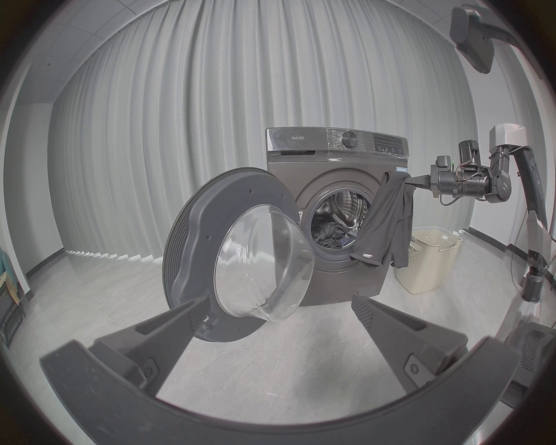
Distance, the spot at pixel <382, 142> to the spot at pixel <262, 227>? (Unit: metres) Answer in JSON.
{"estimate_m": 0.563}

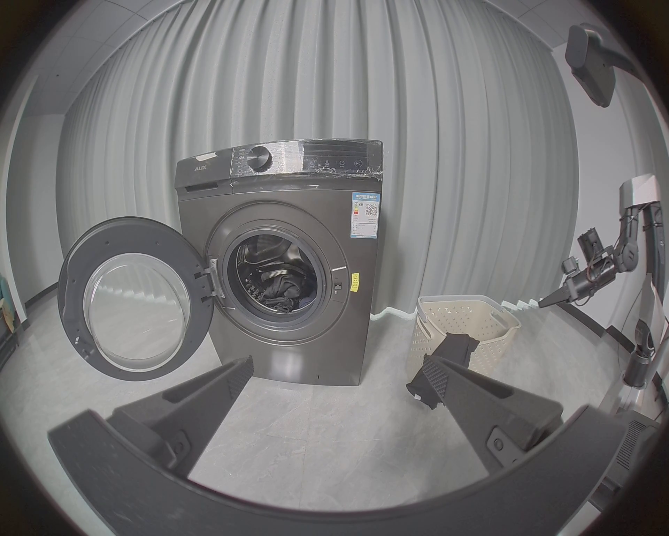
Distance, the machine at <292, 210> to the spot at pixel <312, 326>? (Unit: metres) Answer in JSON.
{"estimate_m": 0.351}

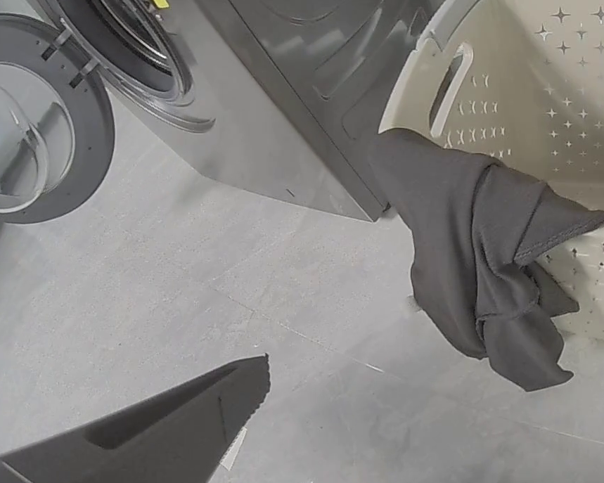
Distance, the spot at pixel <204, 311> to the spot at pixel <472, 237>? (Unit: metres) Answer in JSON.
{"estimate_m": 0.710}

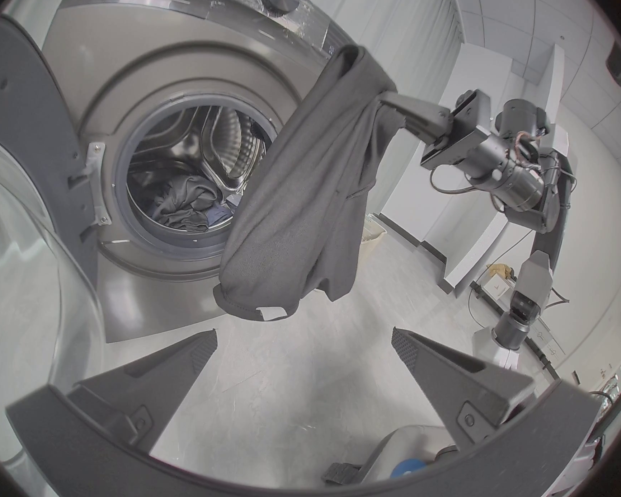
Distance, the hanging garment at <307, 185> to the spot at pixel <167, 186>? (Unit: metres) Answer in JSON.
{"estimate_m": 0.419}

